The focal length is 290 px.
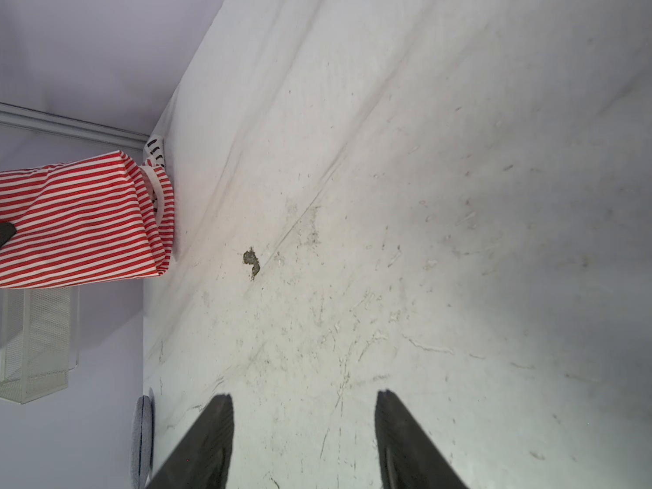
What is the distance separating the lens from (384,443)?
3.48 inches

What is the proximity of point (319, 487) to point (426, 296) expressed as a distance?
0.143 m

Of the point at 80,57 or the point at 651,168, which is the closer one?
the point at 651,168

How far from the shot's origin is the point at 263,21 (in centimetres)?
25.1

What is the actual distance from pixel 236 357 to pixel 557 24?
0.297 metres

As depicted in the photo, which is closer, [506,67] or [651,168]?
[651,168]

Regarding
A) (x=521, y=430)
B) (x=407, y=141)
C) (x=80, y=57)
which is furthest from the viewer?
(x=80, y=57)

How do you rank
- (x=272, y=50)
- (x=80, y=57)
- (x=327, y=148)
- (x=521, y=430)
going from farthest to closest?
(x=80, y=57) > (x=272, y=50) > (x=327, y=148) > (x=521, y=430)

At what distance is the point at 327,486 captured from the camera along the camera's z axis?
186 mm

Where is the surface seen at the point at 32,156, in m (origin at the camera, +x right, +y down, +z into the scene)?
(-0.600, -0.168, 0.546)

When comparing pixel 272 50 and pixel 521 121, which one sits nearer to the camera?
pixel 521 121

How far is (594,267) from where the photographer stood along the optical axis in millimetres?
100

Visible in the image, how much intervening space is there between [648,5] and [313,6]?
0.175 m

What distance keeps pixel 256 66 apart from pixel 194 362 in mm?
330

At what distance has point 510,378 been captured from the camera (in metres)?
0.116

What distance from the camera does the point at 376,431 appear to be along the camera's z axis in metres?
0.098

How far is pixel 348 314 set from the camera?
0.575 feet

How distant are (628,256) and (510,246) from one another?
30 millimetres

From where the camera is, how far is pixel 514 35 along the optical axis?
115 millimetres

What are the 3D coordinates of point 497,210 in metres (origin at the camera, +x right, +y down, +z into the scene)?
(0.065, -0.012, 0.119)

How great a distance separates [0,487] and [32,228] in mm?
477

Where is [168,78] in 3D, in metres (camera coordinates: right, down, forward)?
(-0.273, -0.268, 0.481)

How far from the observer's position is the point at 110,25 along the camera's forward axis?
1.205ft
